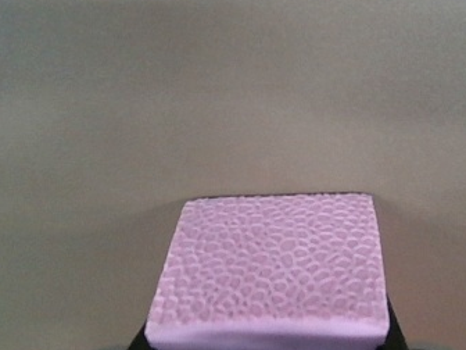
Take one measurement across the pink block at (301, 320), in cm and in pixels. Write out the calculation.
Real size ≈ 5.4 cm
Edge pixels: (147, 320), (387, 320)
Apparent size = 387 − 147 = 240 px
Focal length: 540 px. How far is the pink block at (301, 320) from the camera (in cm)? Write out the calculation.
Distance = focal length × real size / apparent size = 540 × 5.4 / 240 = 12.2 cm
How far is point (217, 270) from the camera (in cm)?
13.4
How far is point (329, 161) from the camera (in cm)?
17.4
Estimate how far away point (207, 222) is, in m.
0.156
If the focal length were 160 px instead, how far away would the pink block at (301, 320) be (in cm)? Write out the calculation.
Distance = focal length × real size / apparent size = 160 × 5.4 / 240 = 3.6 cm
